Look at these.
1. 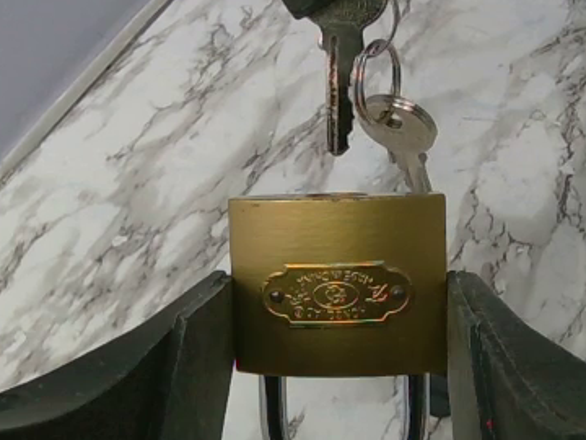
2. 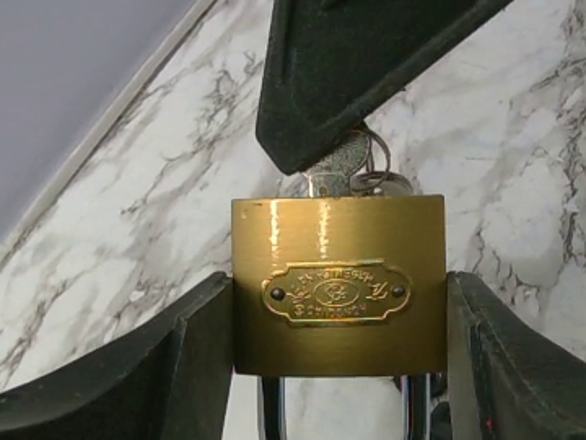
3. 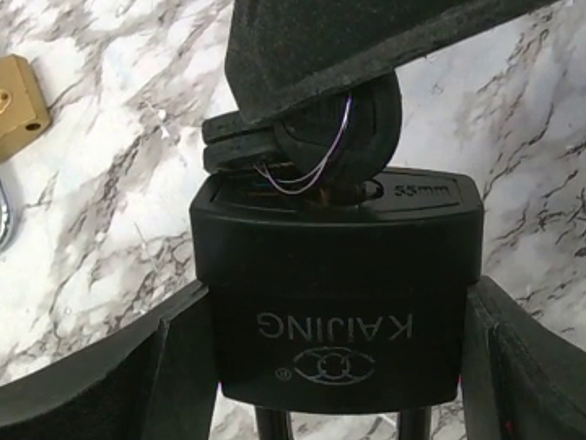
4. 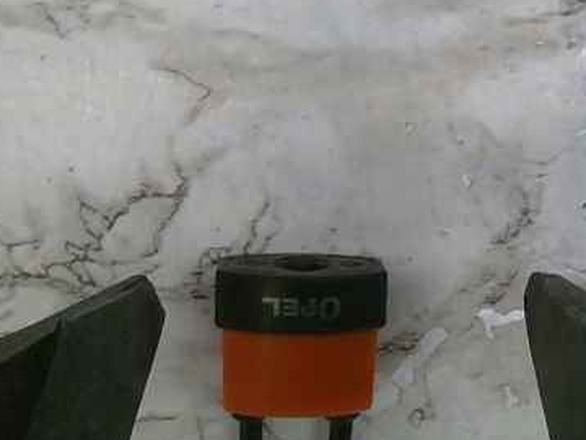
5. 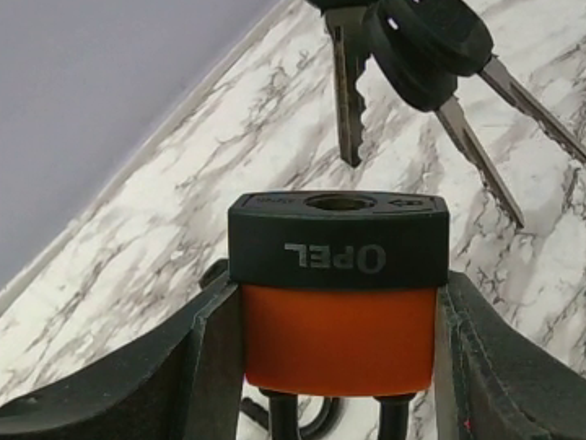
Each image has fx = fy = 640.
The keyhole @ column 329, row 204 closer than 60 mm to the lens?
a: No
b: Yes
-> a
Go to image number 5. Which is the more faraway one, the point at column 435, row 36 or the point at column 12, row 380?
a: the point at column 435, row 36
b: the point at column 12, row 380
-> b
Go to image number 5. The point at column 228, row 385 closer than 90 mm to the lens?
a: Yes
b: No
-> b
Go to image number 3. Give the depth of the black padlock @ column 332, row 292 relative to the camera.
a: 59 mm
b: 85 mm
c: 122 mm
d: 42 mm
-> c
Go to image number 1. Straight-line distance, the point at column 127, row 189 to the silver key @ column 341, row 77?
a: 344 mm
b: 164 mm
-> a
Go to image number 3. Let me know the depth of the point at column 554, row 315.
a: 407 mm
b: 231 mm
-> b
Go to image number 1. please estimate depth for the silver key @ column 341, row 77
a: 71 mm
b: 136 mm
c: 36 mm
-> b
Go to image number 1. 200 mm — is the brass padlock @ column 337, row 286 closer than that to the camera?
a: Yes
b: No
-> a
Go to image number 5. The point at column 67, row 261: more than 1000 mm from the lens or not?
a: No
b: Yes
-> a
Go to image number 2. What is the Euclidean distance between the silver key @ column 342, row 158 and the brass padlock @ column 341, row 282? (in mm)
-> 30 mm
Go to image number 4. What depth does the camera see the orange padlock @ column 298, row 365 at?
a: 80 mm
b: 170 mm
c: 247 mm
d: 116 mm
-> b
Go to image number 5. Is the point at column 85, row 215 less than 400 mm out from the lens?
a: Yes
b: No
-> b
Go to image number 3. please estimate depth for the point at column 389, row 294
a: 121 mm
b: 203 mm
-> a
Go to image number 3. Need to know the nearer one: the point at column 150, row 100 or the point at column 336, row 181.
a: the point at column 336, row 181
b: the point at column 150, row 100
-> a
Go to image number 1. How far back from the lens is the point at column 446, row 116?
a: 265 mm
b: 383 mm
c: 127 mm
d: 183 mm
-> b
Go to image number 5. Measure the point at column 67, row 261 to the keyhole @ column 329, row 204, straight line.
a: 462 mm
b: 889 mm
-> a
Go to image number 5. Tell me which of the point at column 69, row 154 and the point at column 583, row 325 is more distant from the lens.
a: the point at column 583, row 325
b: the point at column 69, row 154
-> b
